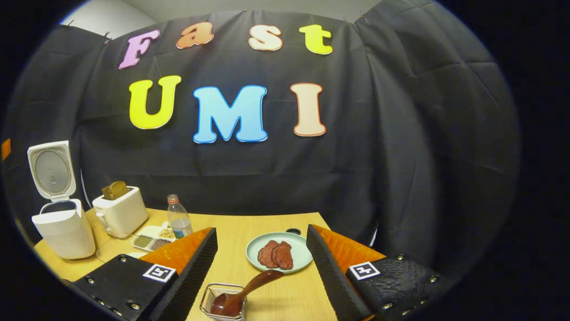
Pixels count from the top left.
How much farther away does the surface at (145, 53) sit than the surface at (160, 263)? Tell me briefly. 51.3 cm.
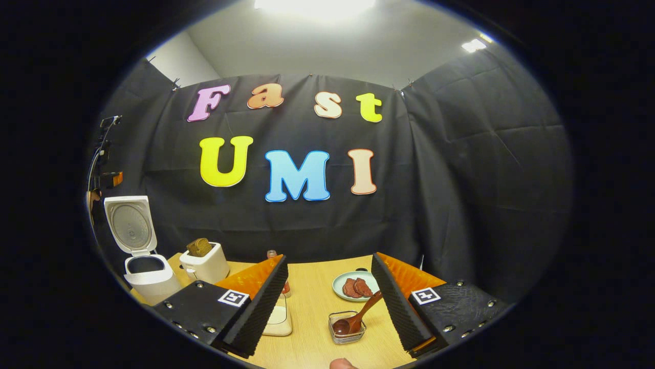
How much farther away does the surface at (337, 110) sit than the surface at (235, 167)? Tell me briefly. 17.0 cm.
